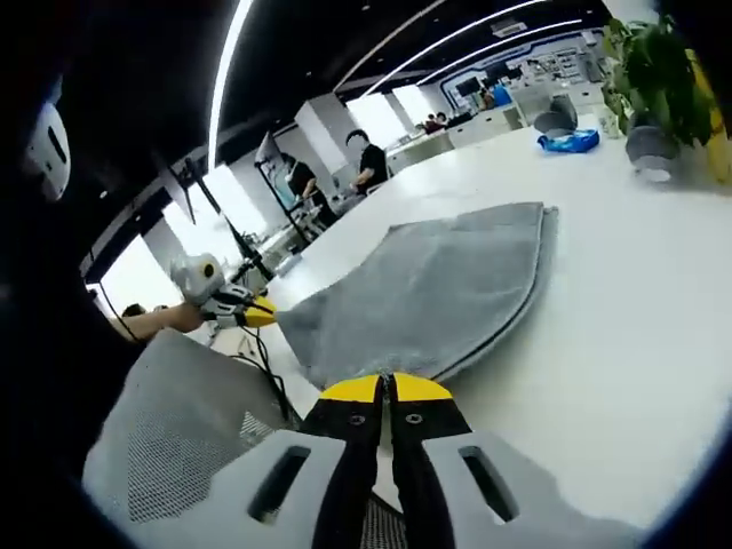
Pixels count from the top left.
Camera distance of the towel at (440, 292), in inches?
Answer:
10.4
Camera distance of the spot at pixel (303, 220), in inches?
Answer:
91.3
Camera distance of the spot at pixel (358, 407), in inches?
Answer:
3.0
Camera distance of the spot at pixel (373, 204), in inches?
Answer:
37.7
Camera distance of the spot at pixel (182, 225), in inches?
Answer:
128.6
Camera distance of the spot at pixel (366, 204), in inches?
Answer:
41.8
